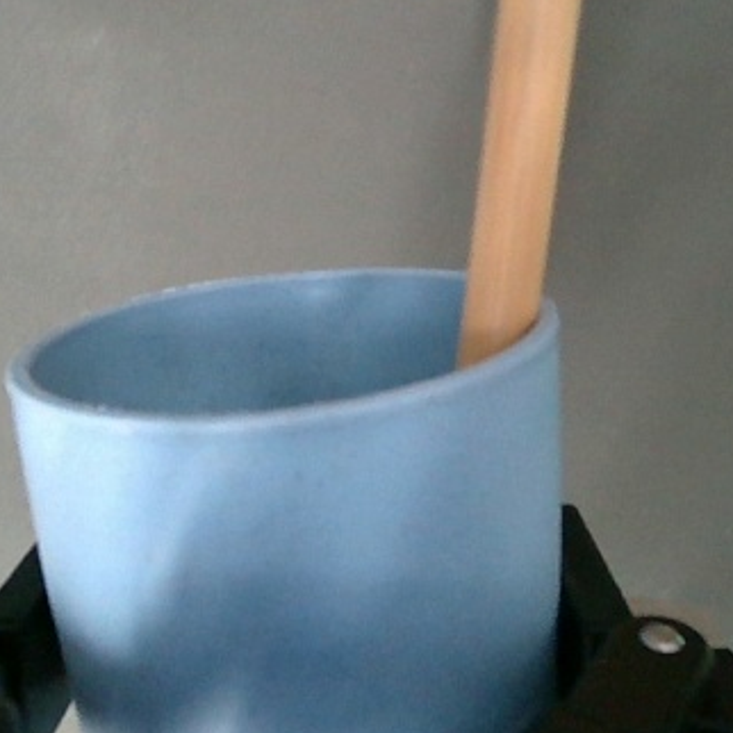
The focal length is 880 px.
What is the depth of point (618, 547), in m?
0.658
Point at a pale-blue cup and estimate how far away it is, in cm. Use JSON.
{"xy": [299, 517], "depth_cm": 9.4}
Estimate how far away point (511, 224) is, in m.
0.114
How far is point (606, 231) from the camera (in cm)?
50.5
